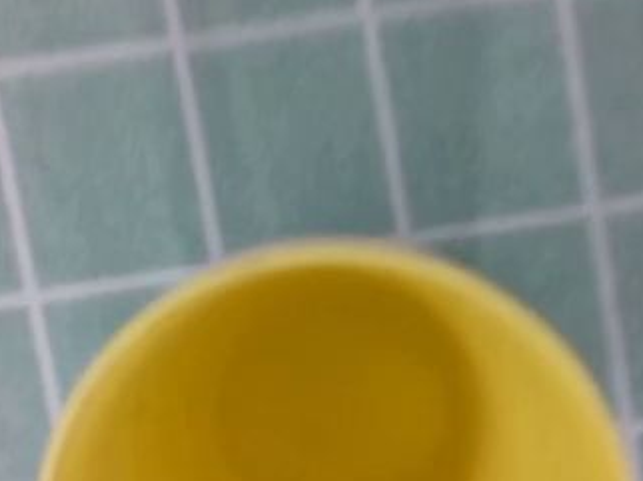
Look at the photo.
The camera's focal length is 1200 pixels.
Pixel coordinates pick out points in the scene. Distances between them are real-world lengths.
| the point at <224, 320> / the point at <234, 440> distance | 0.026 meters |
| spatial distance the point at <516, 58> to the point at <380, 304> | 0.058 meters |
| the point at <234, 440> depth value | 0.251 meters |
